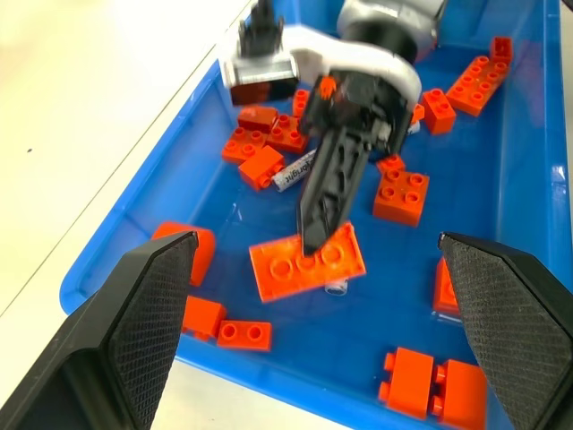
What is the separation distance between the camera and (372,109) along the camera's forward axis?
0.169 meters

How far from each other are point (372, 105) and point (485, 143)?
13.8 cm

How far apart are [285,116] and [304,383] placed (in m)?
0.205

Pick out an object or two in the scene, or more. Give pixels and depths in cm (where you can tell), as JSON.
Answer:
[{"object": "battery", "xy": [336, 287]}, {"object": "brick", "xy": [306, 260], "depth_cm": 18.0}]

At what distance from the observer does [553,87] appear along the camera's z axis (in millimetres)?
209

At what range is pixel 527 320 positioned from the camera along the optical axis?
0.065m

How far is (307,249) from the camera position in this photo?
0.174m

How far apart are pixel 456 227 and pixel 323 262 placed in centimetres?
10.5

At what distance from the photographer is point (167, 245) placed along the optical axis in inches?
3.26

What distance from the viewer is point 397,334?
197 mm

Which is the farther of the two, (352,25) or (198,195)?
(198,195)

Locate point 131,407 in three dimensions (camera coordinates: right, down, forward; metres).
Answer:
(-0.027, 0.034, 0.063)

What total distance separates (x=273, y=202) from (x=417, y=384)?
146 millimetres

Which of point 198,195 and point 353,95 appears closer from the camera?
point 353,95

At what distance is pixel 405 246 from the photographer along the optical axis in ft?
0.739

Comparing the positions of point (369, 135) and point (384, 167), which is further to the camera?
point (384, 167)

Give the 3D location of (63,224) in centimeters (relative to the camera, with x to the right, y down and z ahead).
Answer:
(-17.1, 0.4, 27.2)

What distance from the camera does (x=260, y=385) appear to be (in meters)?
0.145
